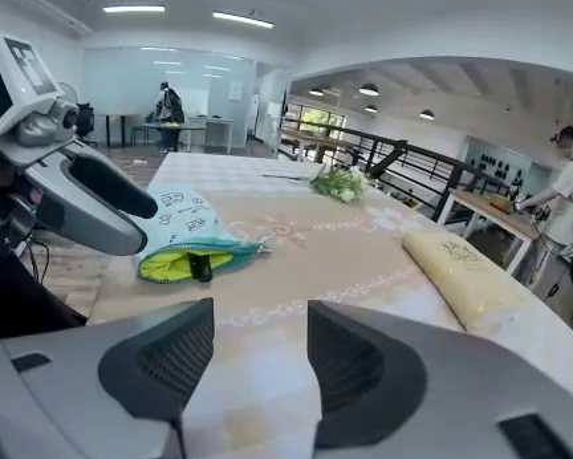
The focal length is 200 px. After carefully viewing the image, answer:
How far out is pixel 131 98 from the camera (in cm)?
333.2

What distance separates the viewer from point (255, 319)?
8.40 inches

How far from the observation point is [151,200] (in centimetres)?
18.0

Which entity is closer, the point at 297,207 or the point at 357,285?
the point at 357,285

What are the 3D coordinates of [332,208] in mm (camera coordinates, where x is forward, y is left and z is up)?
(516, -119, 52)

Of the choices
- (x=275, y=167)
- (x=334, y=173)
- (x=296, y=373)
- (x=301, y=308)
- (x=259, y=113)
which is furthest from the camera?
(x=259, y=113)

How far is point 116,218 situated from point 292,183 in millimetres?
557

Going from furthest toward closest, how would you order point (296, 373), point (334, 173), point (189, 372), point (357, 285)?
point (334, 173)
point (357, 285)
point (296, 373)
point (189, 372)

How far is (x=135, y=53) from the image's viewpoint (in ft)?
9.293

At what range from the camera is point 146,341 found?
6.3cm

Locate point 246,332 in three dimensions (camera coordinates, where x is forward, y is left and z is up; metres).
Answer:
(0.198, 0.040, -0.108)

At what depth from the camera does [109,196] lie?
0.516 ft

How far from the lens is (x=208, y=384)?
0.146 metres

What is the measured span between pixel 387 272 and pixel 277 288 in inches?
7.71

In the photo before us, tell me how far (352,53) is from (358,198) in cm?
393.5

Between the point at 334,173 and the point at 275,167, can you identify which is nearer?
the point at 334,173

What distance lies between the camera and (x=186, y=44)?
3209mm

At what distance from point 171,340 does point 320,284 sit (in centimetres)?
23.0

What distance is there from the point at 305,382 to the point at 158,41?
604.1 cm

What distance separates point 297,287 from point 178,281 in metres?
0.153

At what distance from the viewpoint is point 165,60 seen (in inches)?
128.45

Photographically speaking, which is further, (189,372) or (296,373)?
(296,373)

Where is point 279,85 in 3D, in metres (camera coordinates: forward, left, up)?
(5.025, 0.116, 4.231)
